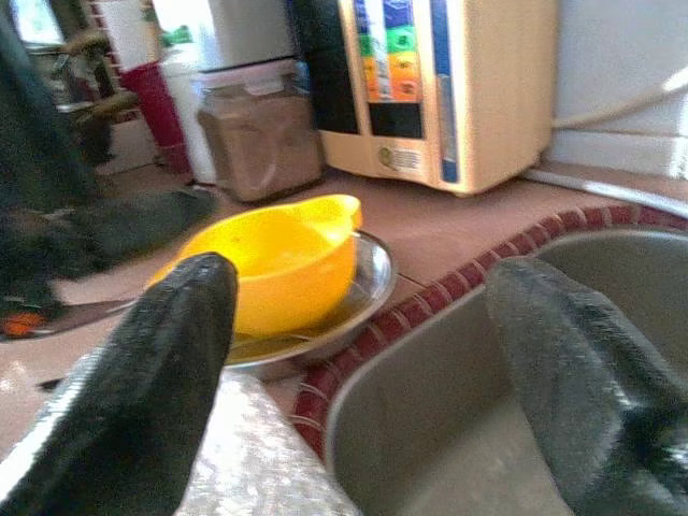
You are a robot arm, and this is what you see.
The spot at (363, 165) has a depth from the camera of 45 cm.
Looking through the camera, the spot at (229, 328) is about 10 cm away.
Depth comparison of the spot at (275, 406) and the spot at (282, 120): the farther is the spot at (282, 120).
From the lens, the spot at (597, 41) is about 38 cm away.
Comparing the spot at (162, 319) and the spot at (573, 190), the smaller distance from the camera belongs to the spot at (162, 319).
